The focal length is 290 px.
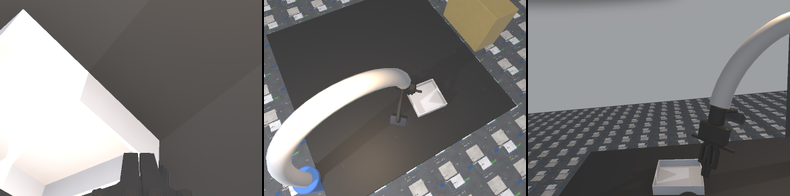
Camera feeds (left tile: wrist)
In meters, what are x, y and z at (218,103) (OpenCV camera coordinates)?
(0.055, 0.004, 0.181)

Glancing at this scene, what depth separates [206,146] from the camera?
0.211 metres

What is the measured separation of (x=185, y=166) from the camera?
9.05 inches

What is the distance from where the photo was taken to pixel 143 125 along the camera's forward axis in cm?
20.1

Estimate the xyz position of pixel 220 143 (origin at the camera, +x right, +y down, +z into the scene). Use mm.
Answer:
(64, 32, 207)

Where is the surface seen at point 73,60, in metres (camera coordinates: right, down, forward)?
(-0.034, -0.022, 0.166)

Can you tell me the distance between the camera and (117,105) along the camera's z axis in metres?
0.184

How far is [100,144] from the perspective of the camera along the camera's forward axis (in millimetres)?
216

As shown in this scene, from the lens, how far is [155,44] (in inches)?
6.14

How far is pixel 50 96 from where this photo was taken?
186mm

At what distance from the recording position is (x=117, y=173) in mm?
213

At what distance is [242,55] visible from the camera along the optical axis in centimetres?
15.6
